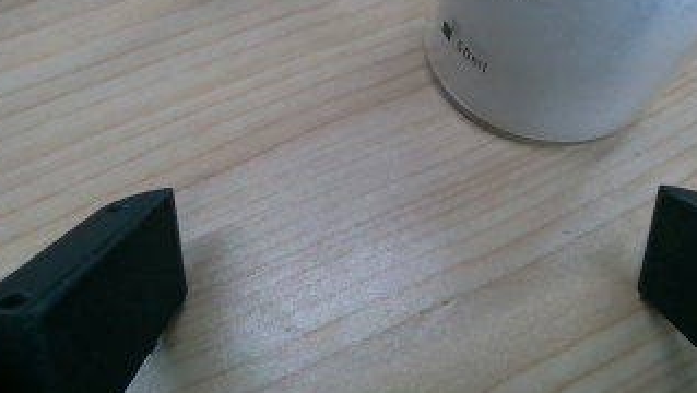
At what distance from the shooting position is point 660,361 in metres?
0.124

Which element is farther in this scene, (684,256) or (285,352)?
(285,352)

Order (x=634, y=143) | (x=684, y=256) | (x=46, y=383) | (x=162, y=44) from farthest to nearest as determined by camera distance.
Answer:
(x=162, y=44), (x=634, y=143), (x=684, y=256), (x=46, y=383)

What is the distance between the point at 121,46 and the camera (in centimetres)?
17.4

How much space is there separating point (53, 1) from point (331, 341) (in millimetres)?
171

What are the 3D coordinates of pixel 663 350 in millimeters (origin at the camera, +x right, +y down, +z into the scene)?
(84, 41, 125)

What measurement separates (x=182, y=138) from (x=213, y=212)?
0.030m

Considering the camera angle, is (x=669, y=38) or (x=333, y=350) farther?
(x=333, y=350)

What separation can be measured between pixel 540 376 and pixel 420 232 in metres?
0.049

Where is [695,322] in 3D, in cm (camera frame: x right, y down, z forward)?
(6.4, 2.3, 8.6)

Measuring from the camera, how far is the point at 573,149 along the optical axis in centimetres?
15.1

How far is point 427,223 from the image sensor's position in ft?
0.467

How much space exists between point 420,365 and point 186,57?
0.428ft

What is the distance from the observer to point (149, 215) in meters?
0.085

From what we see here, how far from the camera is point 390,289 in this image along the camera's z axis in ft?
0.441

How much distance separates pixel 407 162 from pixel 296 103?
4.4 centimetres

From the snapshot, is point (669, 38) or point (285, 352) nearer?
point (669, 38)

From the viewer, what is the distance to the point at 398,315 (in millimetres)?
131

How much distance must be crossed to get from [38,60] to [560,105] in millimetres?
180

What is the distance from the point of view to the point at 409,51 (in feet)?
0.555

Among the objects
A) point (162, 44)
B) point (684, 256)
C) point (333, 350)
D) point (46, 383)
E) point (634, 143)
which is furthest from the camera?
point (162, 44)

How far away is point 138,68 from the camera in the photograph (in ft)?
0.557

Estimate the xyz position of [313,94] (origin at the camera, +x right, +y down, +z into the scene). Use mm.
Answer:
(-12, -35, 163)
